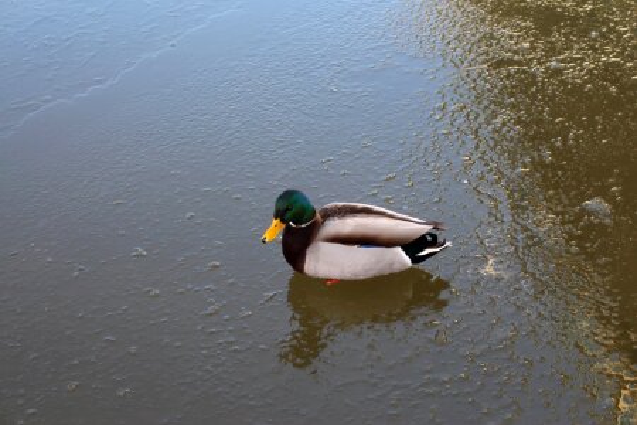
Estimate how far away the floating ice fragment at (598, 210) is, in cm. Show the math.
Edge pixels: (581, 207), (611, 207)
Real size ~ 22.8 cm
Apparent size = 611 - 581 = 30 px
Focal length ~ 750 px
Depth = focal length * real size / apparent size = 750 * 22.8 / 30 = 570.0 cm
